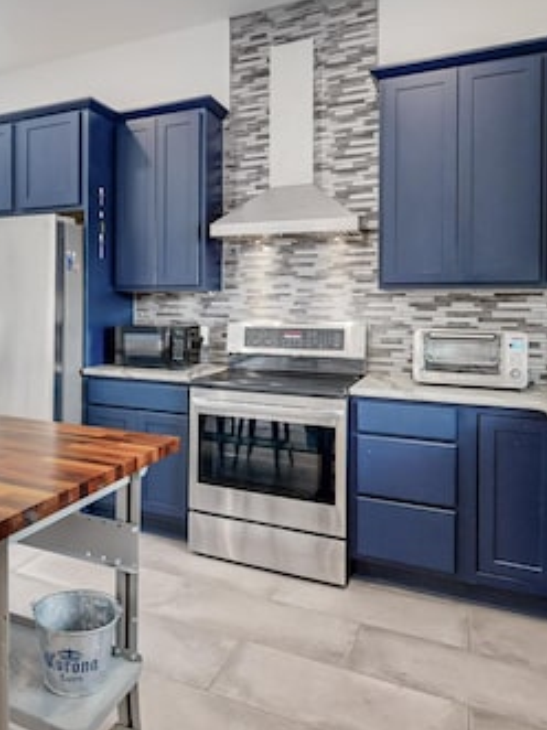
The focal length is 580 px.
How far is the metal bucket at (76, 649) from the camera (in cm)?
150.4
